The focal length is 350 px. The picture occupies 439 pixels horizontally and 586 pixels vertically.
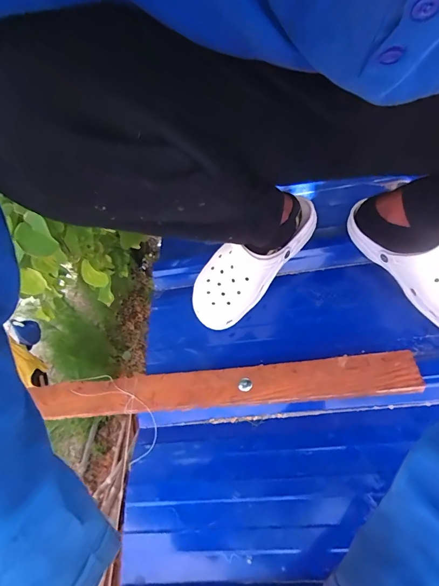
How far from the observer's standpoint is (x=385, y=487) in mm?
403

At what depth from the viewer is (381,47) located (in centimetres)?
18.6

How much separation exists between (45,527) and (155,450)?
28.8 cm

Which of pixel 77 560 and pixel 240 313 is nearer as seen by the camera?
pixel 77 560

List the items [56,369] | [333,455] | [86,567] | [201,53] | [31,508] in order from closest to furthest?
[31,508] → [86,567] → [201,53] → [333,455] → [56,369]

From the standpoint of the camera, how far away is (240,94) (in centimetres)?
29.9

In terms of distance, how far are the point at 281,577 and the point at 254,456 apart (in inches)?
4.90

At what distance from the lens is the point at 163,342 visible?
0.579 metres

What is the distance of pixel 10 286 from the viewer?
0.253m

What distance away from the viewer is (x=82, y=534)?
22.2cm

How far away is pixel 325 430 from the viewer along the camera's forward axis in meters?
0.459

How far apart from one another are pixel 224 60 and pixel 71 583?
376mm

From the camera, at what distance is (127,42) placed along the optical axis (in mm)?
224

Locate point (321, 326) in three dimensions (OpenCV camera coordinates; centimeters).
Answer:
(16.8, 5.5, 57.0)

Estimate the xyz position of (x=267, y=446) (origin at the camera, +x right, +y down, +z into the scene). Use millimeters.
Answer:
(64, 203, 459)

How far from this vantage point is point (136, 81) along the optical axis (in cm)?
24.1

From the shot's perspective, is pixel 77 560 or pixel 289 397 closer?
pixel 77 560

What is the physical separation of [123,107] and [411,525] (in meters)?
0.381

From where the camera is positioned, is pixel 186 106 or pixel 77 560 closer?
pixel 77 560

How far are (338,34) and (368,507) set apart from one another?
45.8 centimetres

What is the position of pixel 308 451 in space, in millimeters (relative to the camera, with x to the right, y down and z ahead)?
(114, 204, 445)

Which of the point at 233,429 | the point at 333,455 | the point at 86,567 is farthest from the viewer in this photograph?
the point at 233,429

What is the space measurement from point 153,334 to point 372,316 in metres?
0.364
